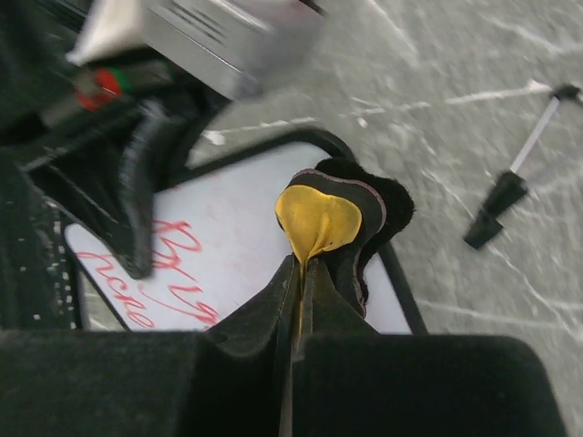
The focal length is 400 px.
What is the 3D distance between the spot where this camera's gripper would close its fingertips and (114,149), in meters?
0.095

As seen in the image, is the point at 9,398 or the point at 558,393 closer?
the point at 9,398

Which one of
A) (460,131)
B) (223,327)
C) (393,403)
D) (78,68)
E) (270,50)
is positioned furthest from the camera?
(460,131)

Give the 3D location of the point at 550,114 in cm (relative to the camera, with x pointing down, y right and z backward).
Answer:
(-9.5, 23.5, -33.9)

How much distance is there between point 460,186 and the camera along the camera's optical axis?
1.119ft

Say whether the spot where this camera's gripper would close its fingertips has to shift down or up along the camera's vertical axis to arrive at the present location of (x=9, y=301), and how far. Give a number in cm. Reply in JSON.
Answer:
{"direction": "down", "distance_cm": 5.1}

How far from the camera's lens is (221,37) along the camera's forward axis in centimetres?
11.4

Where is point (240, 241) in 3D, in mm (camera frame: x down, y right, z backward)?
(11, -24, -197)

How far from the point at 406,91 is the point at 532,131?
12.1 cm

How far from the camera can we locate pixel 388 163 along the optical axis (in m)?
0.341

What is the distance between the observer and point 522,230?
341mm

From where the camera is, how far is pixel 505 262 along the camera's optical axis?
342 mm

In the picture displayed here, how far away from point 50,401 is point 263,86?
0.348 feet

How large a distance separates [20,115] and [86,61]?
47mm

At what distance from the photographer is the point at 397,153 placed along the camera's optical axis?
341 millimetres

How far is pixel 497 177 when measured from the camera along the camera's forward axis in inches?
13.40

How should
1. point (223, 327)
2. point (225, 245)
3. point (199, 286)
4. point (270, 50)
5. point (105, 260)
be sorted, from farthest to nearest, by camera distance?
point (105, 260), point (199, 286), point (225, 245), point (270, 50), point (223, 327)

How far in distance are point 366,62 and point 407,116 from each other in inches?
2.32

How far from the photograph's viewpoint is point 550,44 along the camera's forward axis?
0.339m

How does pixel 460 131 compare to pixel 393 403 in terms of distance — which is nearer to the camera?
pixel 393 403

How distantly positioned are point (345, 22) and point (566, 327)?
0.340 metres

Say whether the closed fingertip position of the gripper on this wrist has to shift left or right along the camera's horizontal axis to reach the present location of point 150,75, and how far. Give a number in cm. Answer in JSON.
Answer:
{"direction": "left", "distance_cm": 5.5}

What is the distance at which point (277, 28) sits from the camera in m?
0.109

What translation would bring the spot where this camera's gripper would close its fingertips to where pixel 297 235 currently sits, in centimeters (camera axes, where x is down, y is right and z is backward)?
(-1.2, -0.3, 1.8)

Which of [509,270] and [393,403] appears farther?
[509,270]

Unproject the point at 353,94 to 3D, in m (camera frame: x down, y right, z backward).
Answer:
(-0.108, 0.055, -0.341)

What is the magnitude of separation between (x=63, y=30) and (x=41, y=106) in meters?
0.030
